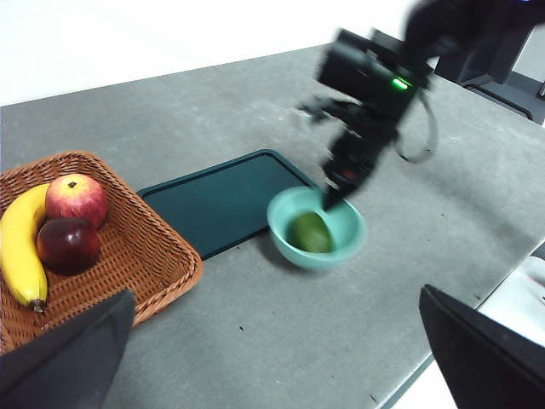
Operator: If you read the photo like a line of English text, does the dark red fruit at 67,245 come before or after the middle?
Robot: before
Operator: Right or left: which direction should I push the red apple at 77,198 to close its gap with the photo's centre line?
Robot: right
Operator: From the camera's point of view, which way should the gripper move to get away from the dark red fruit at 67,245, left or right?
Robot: right
